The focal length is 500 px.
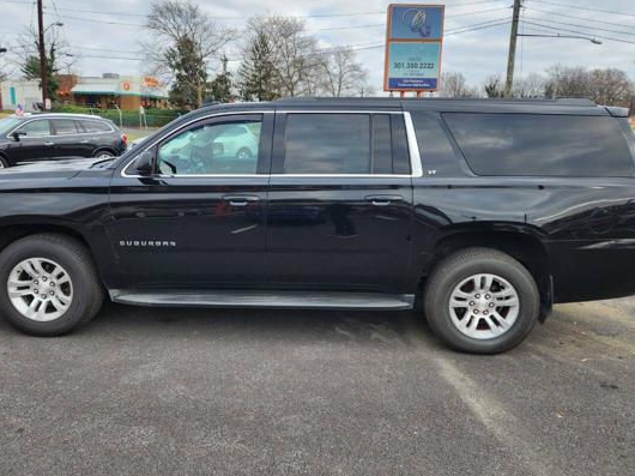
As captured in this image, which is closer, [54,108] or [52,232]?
[52,232]

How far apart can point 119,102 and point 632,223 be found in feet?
252

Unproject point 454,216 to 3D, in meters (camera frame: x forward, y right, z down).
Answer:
(3.69, 1.00, -0.16)

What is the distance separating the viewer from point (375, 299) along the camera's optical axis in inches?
153

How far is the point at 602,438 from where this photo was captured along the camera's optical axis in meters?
2.87

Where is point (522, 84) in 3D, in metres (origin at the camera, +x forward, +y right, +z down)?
(79.66, 32.38, -24.24)

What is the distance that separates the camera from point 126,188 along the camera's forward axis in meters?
3.78

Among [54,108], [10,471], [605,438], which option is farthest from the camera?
[54,108]

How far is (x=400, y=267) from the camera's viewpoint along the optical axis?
12.5 ft

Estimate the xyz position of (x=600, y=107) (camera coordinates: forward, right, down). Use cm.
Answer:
(386, 215, -99)

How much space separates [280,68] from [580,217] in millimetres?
57456

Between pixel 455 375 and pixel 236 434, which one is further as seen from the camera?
pixel 455 375

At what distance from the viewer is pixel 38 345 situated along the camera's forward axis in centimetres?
378

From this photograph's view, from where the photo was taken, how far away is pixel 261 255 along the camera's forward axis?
380 centimetres

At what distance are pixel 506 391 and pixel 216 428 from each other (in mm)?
1881

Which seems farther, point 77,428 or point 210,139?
point 210,139

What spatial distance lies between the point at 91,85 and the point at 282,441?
7959 centimetres

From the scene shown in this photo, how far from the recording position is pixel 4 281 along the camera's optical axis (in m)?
3.86

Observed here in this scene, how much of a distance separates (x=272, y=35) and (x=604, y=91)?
172ft

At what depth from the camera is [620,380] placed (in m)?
3.56

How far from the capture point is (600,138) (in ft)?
12.3

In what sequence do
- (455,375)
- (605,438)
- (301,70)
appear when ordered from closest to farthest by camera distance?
(605,438) → (455,375) → (301,70)

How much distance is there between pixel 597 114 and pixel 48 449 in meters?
4.17
